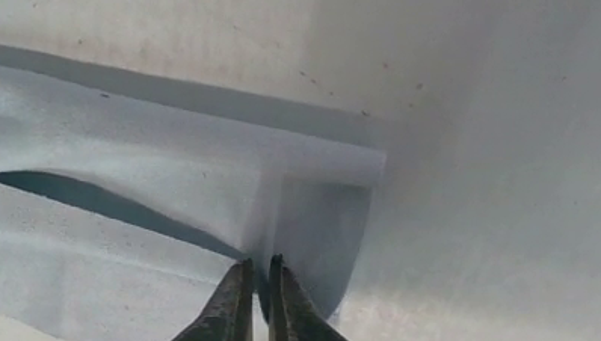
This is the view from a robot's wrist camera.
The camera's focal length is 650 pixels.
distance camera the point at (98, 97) 5.2 inches or so.
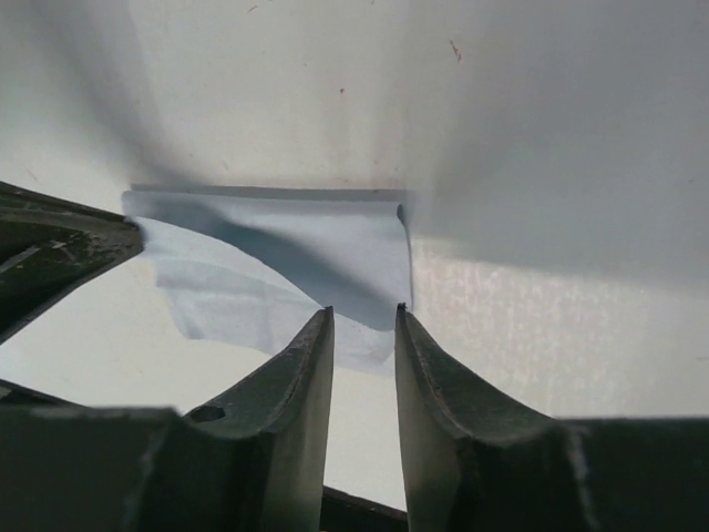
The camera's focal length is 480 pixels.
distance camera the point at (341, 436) 9.2 inches or so.
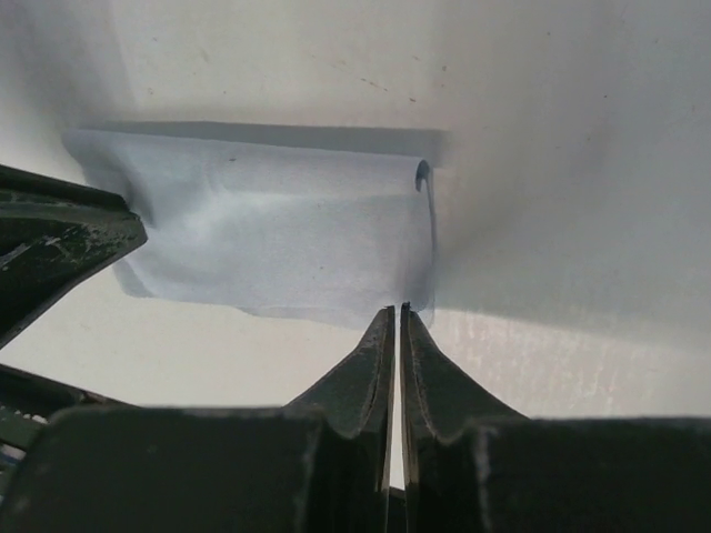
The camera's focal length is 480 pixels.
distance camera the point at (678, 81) 3.9 inches or so.
